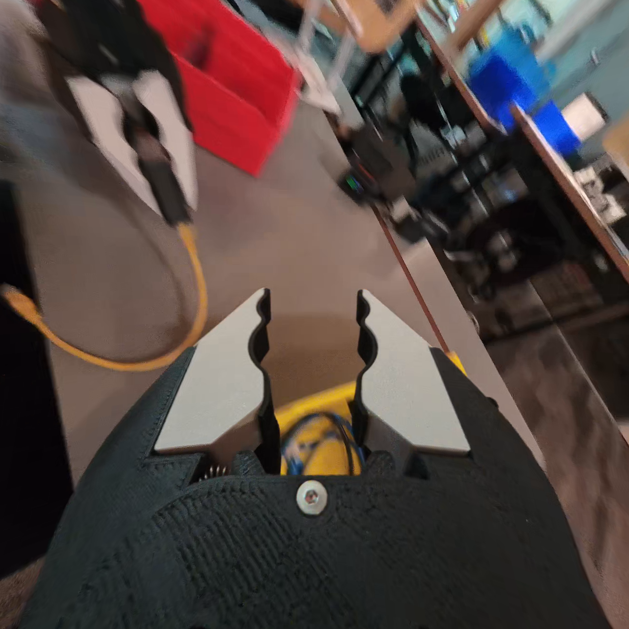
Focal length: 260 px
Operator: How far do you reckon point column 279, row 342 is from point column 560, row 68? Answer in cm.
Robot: 431.8
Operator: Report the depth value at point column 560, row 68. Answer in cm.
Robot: 270.4
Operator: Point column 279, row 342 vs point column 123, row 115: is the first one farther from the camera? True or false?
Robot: true
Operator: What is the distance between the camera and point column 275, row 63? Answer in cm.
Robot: 46.6
